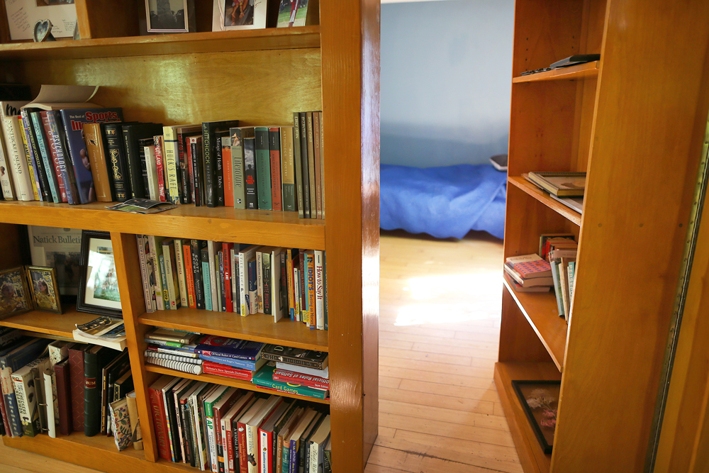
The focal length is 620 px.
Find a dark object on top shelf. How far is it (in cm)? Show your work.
Pixel: (575, 60)
Opposite edges: (549, 66), (600, 54)
Size in the image = √((600 − 549)² + (66 − 54)²) = 52 px
True size ≈ 12.6 cm
Depth = focal length × true size / size in the image = 620 × 12.6 / 52 = 150.2 cm
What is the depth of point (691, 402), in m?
1.428
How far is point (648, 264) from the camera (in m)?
1.433
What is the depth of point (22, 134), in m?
1.758
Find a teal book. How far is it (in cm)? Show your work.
Pixel: (263, 169)
Opposite edges: (261, 126), (265, 209)
Size in the image = √((265 − 261)² + (209 − 126)²) = 83 px
True size ≈ 21.8 cm
Depth = focal length × true size / size in the image = 620 × 21.8 / 83 = 162.8 cm
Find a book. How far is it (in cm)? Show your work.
Pixel: (80, 145)
Opposite edges: (80, 202), (87, 108)
Size in the image = √((87 − 80)² + (202 − 108)²) = 94 px
True size ≈ 26.5 cm
Depth = focal length × true size / size in the image = 620 × 26.5 / 94 = 174.8 cm
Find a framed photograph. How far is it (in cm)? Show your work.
Pixel: (98, 276)
Opposite edges: (94, 231), (101, 315)
Size in the image = √((101 − 94)² + (315 − 231)²) = 84 px
True size ≈ 25.4 cm
Depth = focal length × true size / size in the image = 620 × 25.4 / 84 = 187.5 cm
